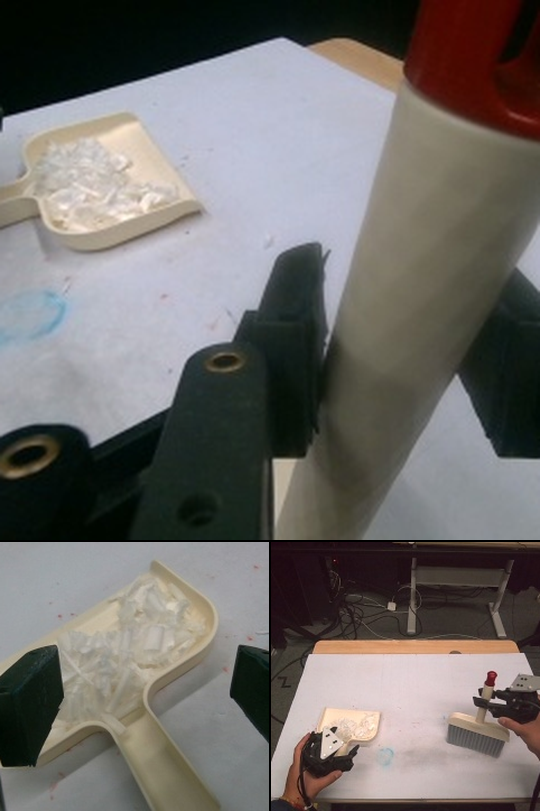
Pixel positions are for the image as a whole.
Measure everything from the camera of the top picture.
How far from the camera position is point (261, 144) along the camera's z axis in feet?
1.48

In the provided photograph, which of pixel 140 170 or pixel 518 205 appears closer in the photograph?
pixel 518 205

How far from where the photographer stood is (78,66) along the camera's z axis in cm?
79.3

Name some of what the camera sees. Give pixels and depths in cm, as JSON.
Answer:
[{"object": "handle", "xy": [435, 282], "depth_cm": 6.6}]

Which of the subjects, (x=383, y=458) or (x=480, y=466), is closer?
(x=383, y=458)

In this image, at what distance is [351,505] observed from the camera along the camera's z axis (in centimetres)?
10.7

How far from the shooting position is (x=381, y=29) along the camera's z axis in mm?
1406

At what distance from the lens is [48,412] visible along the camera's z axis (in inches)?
10.90

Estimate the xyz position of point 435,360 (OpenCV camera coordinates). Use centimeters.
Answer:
(2.7, 1.5, 7.6)

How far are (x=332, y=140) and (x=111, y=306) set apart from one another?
0.24 meters

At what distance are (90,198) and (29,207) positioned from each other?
2.16 inches

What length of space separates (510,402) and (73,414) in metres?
0.25

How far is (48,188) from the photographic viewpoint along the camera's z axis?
40.0 centimetres

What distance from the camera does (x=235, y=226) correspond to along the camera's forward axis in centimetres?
37.3

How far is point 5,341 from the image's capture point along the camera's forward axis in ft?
1.04

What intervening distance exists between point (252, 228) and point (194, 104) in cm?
21.9

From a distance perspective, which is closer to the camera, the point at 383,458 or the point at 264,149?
the point at 383,458

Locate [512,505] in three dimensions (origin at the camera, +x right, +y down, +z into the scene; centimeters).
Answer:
(10.8, 10.6, 20.4)
